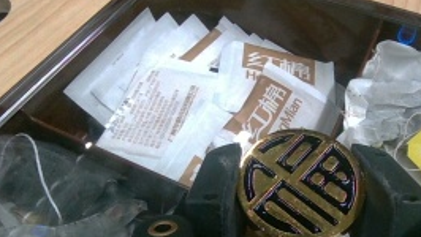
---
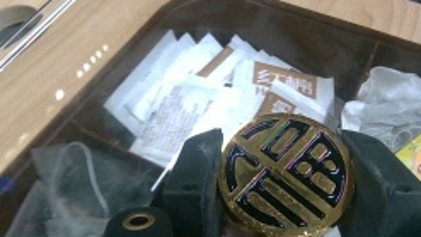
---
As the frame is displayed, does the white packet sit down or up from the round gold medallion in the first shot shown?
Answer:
up
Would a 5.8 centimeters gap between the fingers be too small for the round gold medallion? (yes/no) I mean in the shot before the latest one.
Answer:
no
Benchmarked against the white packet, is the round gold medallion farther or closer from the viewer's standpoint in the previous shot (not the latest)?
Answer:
closer
